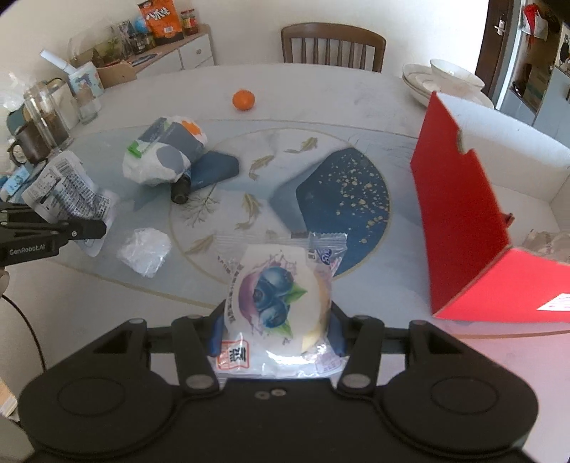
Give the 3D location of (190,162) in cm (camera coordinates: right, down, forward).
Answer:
(-10.4, -9.4, 28.8)

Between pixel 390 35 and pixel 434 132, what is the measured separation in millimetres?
1067

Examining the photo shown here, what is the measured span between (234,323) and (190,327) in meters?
0.029

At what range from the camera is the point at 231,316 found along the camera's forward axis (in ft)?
0.367

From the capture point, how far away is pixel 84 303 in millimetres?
219

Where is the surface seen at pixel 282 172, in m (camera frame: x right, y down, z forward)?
(0.004, -0.083, 0.305)

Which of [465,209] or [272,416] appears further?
[465,209]

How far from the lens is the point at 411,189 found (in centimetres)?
28.1

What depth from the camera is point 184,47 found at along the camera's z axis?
32.36 inches

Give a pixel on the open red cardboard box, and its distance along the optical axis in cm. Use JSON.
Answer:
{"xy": [463, 217], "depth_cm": 16.3}

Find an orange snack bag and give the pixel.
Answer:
(161, 18)

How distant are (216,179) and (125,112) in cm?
39.1

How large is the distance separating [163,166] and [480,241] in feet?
0.944

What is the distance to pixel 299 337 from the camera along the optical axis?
0.107 m

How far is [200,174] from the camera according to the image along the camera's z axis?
12.38 inches

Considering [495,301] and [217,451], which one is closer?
[217,451]

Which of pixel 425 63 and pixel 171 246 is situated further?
pixel 425 63

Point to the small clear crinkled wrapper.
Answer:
(144, 251)

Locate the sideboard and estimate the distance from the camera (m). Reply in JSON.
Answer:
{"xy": [171, 49], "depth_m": 0.758}

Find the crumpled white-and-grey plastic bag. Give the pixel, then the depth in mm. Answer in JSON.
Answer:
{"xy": [164, 155], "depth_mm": 256}

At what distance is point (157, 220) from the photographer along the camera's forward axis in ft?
0.903

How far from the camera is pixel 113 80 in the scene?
0.628m
